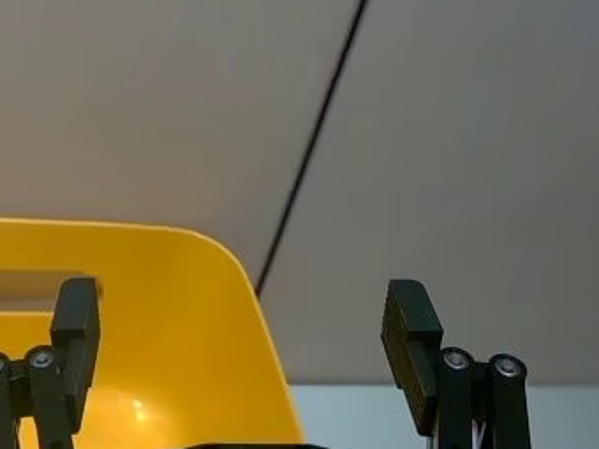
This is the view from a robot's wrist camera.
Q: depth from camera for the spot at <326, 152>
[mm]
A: I'd estimate 324 mm.
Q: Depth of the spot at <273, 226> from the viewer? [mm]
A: The depth is 350 mm.
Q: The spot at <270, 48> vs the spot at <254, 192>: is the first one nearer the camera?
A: Yes
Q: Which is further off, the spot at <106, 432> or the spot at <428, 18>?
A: The spot at <106, 432> is further.
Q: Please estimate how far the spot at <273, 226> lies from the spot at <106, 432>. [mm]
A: Close to 144 mm.
